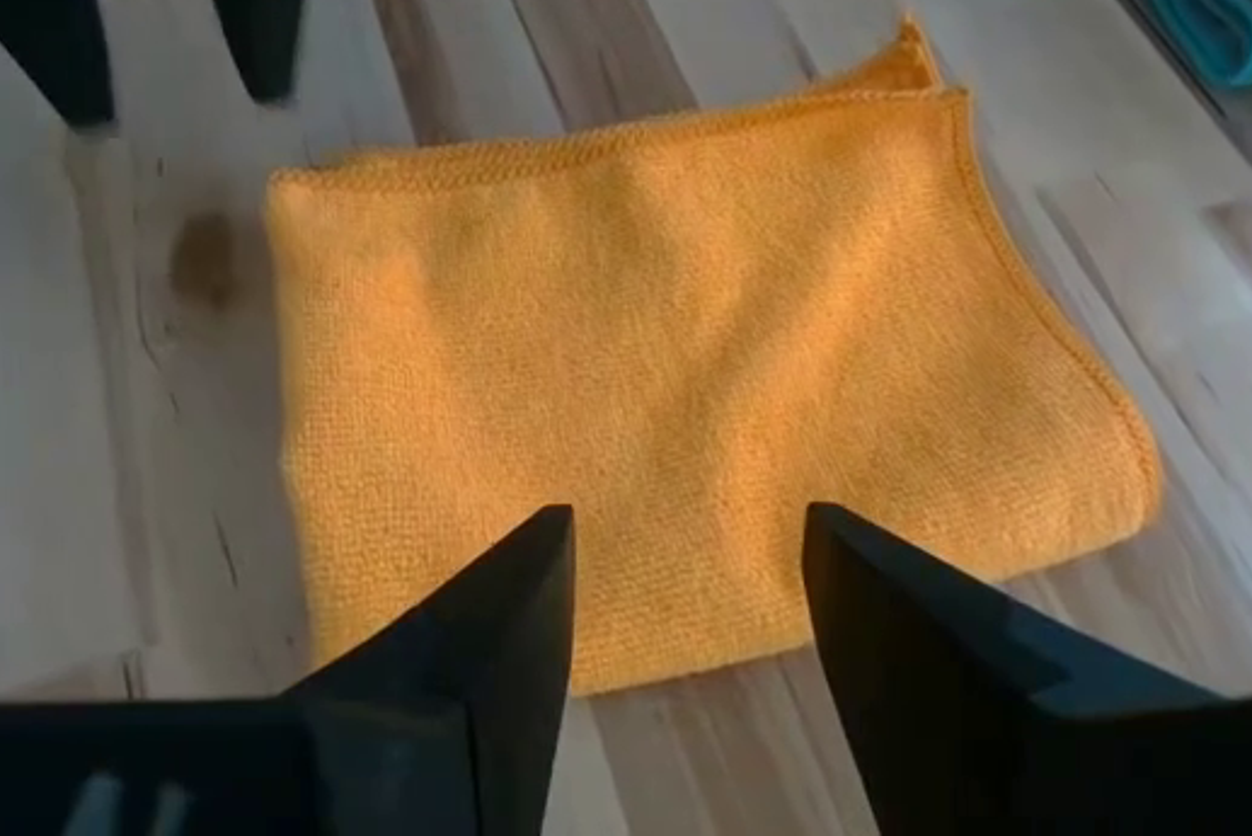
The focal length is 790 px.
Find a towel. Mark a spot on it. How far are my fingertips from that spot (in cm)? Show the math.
Where the fingertips would meet: at (697, 538), depth ≈ 10.9 cm
Towel: at (684, 352), depth ≈ 21.2 cm
Forward = object depth - fingertip depth = 21.2 - 10.9 = 10.3 cm
Right of the fingertips ≈ 0.6 cm
Down from the fingertips ≈ -3.2 cm
Distance = sqrt(forward^2 + right^2 + down^2) = sqrt(10.3^2 + 0.6^2 + (-3.2)^2) = 10.8 cm
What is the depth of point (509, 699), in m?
0.068
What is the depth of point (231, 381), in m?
0.204
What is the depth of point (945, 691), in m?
0.069
